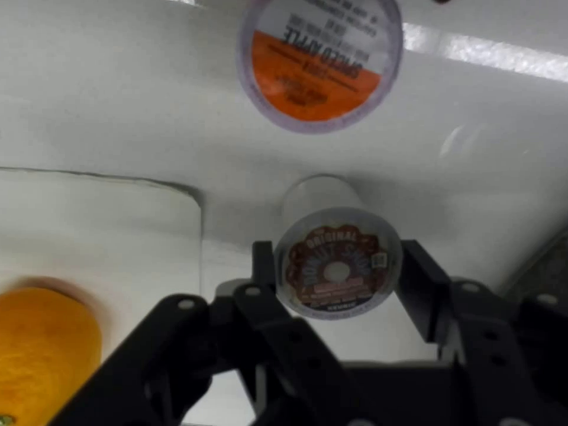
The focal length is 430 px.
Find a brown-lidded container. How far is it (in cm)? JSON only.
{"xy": [337, 269], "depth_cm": 15.7}
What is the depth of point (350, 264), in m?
0.16
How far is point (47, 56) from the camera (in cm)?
17.1
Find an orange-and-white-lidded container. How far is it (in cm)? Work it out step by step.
Position in the image: (318, 65)
Opposite edges: (238, 67), (399, 67)
Size in pixels = 399 - 238 = 161 px
Real size ≈ 4.9 cm
Distance = focal length · real size / size in pixels = 430 · 4.9 / 161 = 13.1 cm
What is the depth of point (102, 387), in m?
0.09
